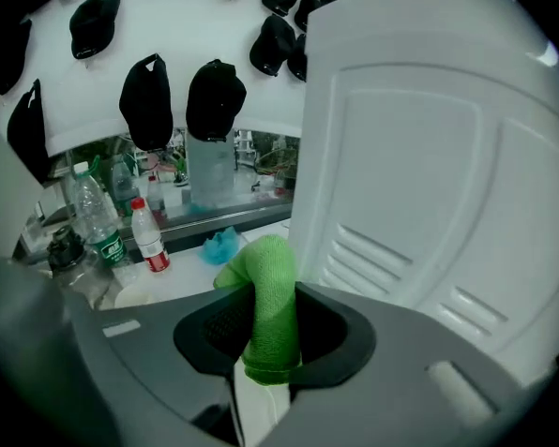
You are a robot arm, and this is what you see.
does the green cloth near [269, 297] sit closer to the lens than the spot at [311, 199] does yes
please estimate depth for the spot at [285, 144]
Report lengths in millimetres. 676 mm
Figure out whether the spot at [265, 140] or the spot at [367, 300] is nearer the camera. the spot at [367, 300]
